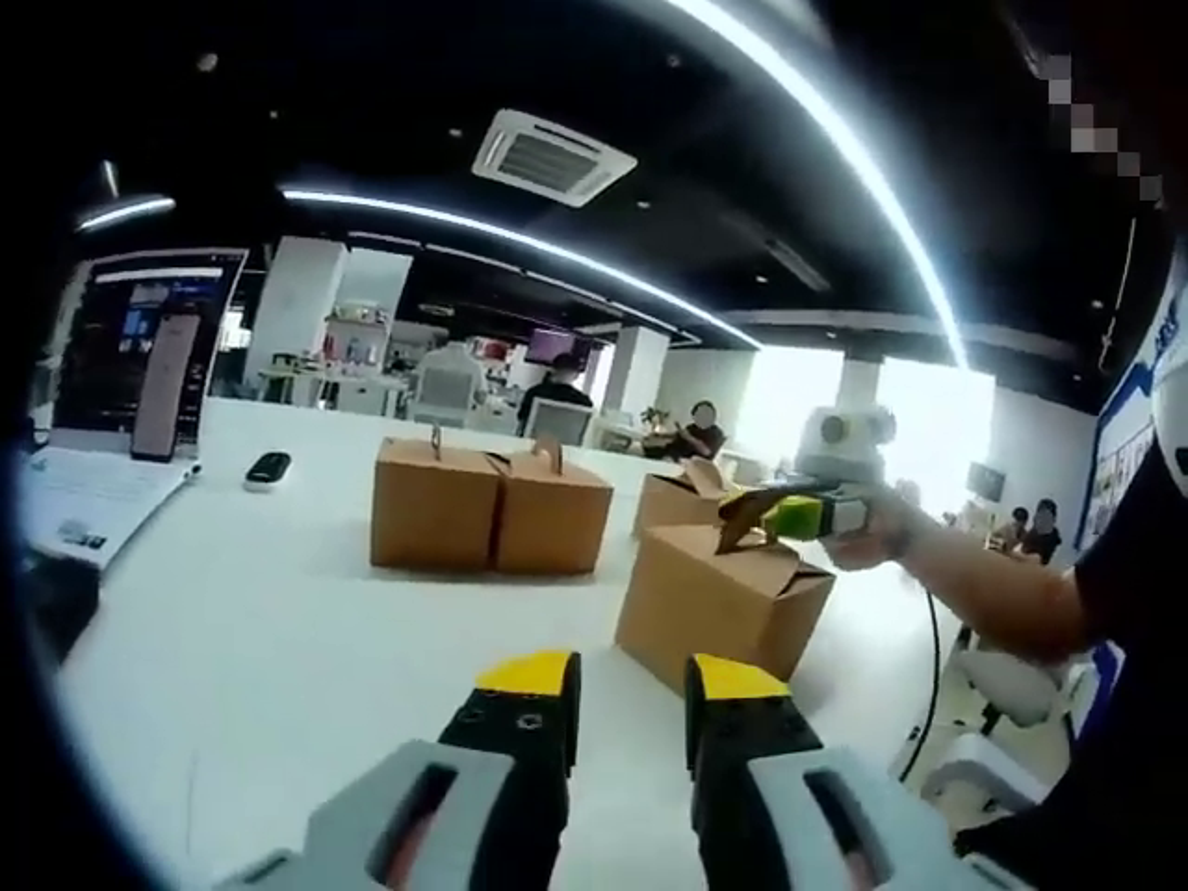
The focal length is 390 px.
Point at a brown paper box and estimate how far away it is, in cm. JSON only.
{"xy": [554, 505], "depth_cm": 31.2}
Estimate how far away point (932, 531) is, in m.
0.274
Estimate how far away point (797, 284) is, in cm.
332.4
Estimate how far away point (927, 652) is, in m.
0.289
